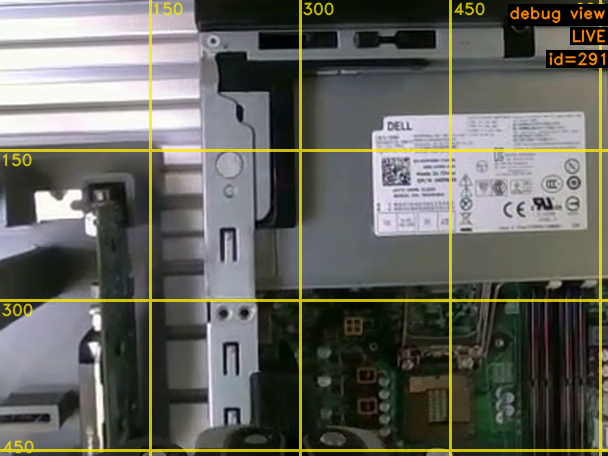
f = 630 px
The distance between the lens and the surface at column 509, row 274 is 23.5 cm.
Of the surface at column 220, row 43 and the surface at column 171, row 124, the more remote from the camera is the surface at column 171, row 124.
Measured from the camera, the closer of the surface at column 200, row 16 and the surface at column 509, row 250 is the surface at column 200, row 16.
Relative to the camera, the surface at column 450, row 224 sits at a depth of 23.1 cm.
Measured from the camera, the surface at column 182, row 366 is 37.8 cm away.
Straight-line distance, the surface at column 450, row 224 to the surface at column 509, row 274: 2.8 cm.
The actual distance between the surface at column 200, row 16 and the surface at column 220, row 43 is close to 1.1 cm.
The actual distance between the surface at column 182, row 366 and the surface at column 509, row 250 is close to 21.9 cm.
